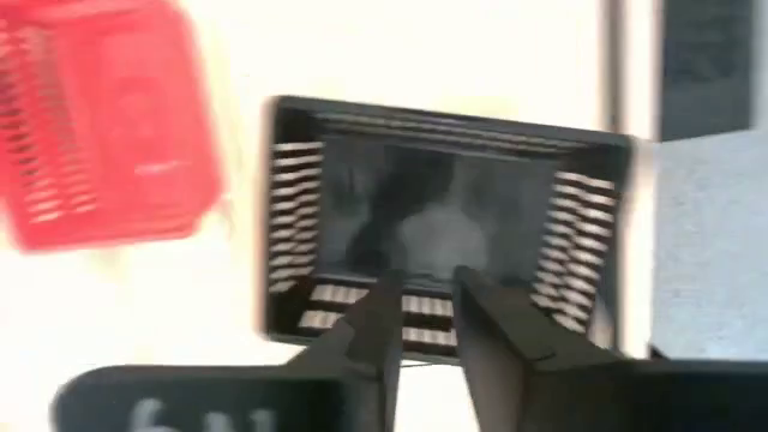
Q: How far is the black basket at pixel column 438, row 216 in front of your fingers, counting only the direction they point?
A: Roughly 14.3 centimeters.
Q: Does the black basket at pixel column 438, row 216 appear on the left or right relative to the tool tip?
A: Right.
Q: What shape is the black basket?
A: The black basket is rectangular.
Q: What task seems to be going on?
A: The gripper seems to be positioned over a basket, perhaps to pick something up or put something down, though no object is clearly held.
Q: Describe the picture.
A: A blurry view past dark gripper fingers shows a black slotted basket on a bright white surface, with a red basket at the left and a pale blue-grey surface at the right.
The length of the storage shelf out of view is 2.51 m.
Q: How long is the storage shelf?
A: The storage shelf is 2.51 m long.
